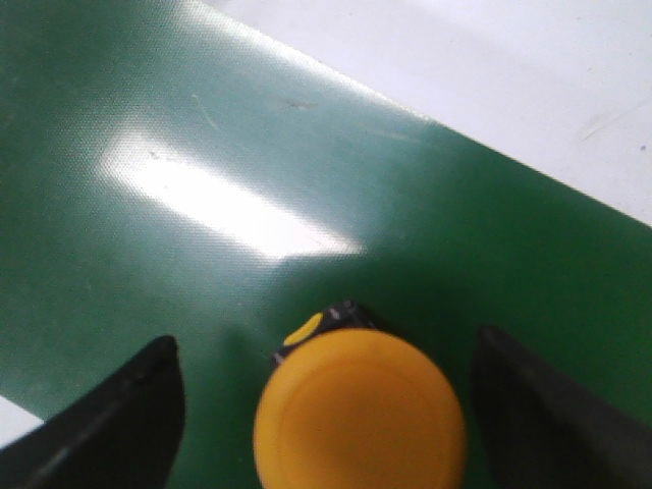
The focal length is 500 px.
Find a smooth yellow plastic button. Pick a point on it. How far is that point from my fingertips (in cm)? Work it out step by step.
Where the fingertips would meet: at (335, 370), depth ≈ 11.7 cm
Smooth yellow plastic button: at (359, 413), depth ≈ 9.7 cm
Forward = object depth - fingertip depth = 9.7 - 11.7 = -2.0 cm
Right of the fingertips ≈ 0.4 cm
Down from the fingertips ≈ 0.3 cm
Distance = √(forward² + right² + down²) = √((-2.0)² + 0.4² + 0.3²) = 2.1 cm
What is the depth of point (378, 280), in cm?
16.6
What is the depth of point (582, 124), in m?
0.242
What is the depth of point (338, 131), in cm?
17.1
